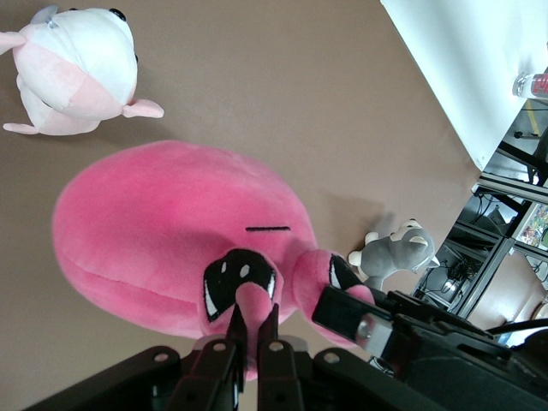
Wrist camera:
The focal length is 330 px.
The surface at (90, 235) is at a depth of 19.6 cm.
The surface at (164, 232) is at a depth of 19.7 cm.
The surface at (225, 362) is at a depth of 10.8 cm.
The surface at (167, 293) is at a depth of 19.2 cm.
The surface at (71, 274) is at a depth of 20.0 cm.
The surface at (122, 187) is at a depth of 20.4 cm.
